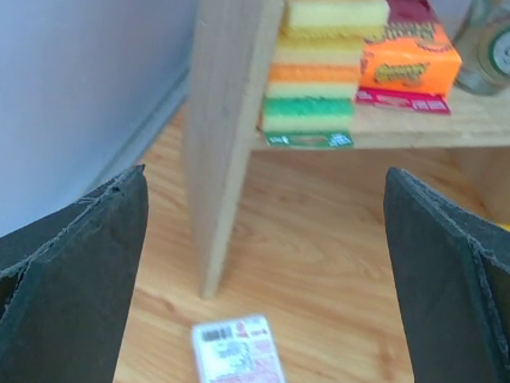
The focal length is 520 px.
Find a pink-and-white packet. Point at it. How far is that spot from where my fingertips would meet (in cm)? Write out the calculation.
Where the fingertips would meet: pixel (265, 177), depth ≈ 14.9 cm
Pink-and-white packet: pixel (238, 358), depth ≈ 42.9 cm
Forward = object depth - fingertip depth = 42.9 - 14.9 = 28.0 cm
Right of the fingertips ≈ -2.5 cm
Down from the fingertips ≈ 18.4 cm
Distance = √(forward² + right² + down²) = √(28.0² + (-2.5)² + 18.4²) = 33.6 cm
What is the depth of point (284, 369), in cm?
45.8
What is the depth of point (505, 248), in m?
0.089
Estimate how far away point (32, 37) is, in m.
0.430
